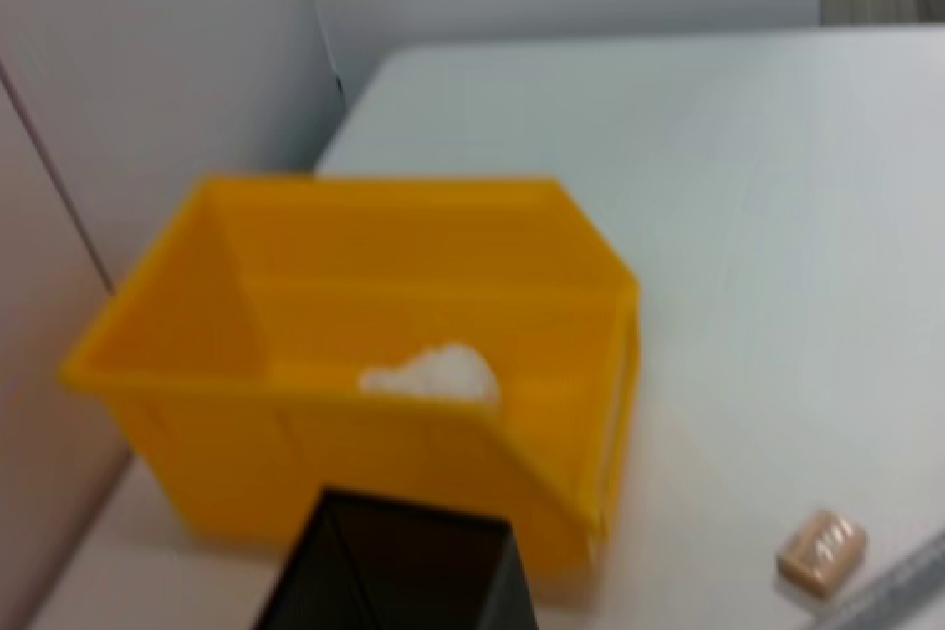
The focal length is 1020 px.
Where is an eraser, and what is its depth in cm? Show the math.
Location: (820, 550)
Opposite edges: (795, 587), (848, 520)
Span in pixels = sqrt((848 - 795)^2 + (587 - 520)^2) = 85 px
True span: about 3.5 cm
Depth = focal length * true span / span in pixels = 1020 * 3.5 / 85 = 42.0 cm
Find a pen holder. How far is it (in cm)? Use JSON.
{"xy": [400, 589], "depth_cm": 37.4}
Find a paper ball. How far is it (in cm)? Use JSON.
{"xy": [432, 370], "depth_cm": 47.9}
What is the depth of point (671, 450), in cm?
47.5
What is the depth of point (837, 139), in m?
0.629
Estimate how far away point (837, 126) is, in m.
0.639
